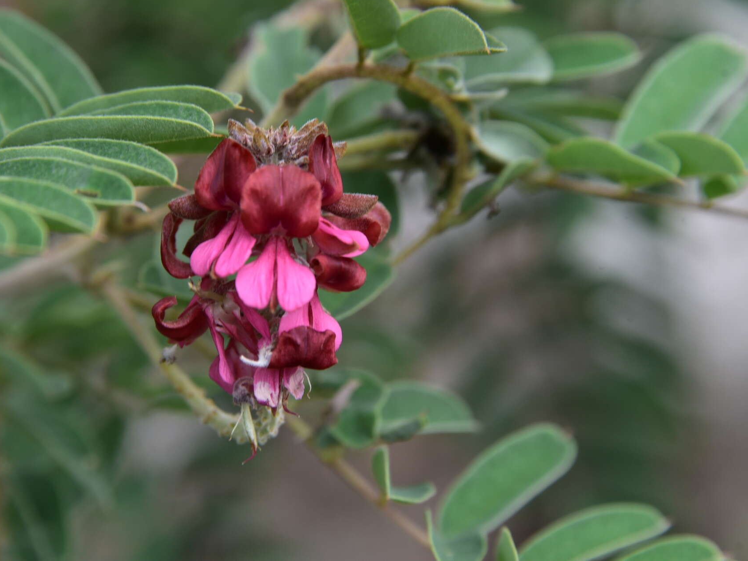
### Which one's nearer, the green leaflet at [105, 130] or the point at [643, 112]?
The green leaflet at [105, 130]

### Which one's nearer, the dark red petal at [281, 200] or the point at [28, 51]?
The dark red petal at [281, 200]

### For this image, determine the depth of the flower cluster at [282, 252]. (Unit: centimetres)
10.4 cm

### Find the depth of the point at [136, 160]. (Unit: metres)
0.104 m

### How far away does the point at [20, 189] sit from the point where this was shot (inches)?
3.9 in

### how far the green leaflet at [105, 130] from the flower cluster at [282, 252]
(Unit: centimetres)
2.1 cm

